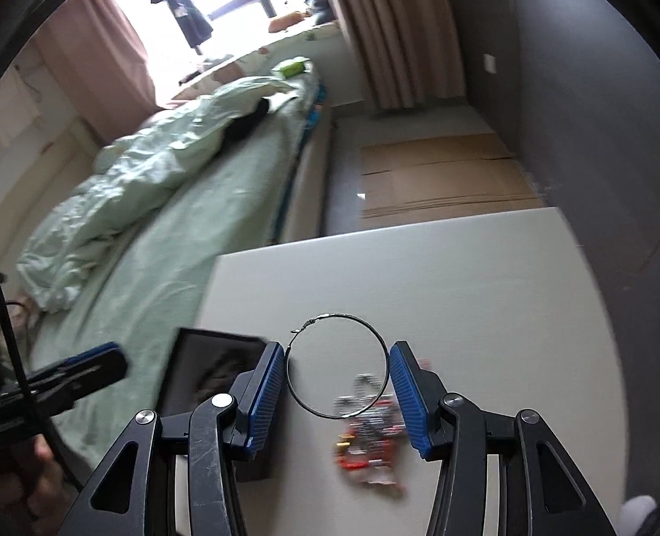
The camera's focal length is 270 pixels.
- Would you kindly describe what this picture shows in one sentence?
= A gripper with blue-padded black fingers holds a thin metal hoop above a white table with a dark open box and a small shiny pile on it, in a bedroom with an unmade bed by a window.
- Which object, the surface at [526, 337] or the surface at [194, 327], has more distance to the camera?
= surface at [194, 327]
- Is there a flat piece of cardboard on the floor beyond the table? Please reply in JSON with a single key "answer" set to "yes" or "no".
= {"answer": "yes"}
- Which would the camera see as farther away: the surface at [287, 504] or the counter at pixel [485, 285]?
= counter at pixel [485, 285]
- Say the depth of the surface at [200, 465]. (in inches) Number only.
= 1.8
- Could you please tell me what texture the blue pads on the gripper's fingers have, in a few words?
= Fine parallel ridges
